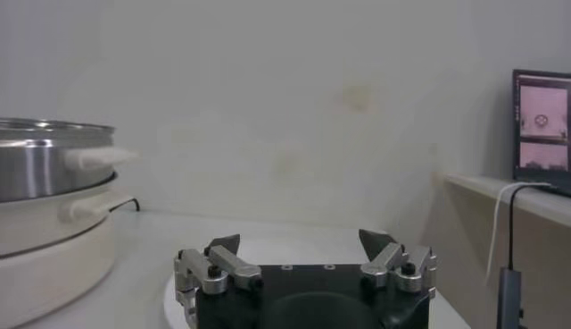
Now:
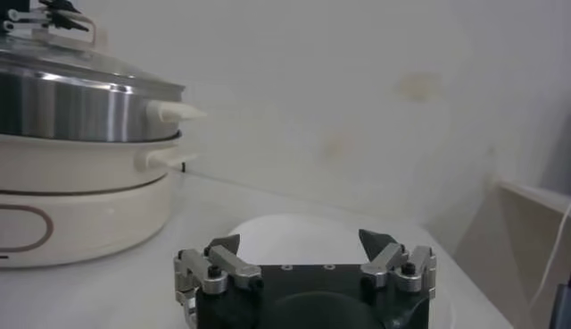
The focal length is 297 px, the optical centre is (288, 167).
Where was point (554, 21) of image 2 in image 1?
[463, 28]
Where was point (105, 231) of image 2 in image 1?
[37, 289]
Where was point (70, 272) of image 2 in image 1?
out of view
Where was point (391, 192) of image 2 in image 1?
[347, 201]
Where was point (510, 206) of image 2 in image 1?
[459, 198]
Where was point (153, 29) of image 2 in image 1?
[90, 73]
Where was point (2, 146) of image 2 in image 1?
out of view
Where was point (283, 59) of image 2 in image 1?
[224, 87]
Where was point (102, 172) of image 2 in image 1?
[25, 229]
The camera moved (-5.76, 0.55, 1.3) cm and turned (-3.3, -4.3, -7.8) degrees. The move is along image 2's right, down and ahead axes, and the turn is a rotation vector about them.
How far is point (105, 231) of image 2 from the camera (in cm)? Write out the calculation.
Match in image 1: (37, 289)
Lens distortion: small
Corrected for the turn = (37, 289) rotated by (3.3, 4.3, 7.8) degrees = (65, 232)
Disparity in x = 65 − 105 = -40 px
Pixels from centre = 65 − 288 = -223 px
Depth = (focal length × move right − pixels from centre × move ahead) ÷ disparity = (297 × (-5.76) − (-223) × 1.3) ÷ (-40) = (-1710.72 − (-289.9)) ÷ (-40) = -1420.82 ÷ (-40) = 35.5 cm
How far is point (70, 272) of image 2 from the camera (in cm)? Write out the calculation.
Match in image 1: out of view, so can't triangulate
Depth ≈ 33.2 cm
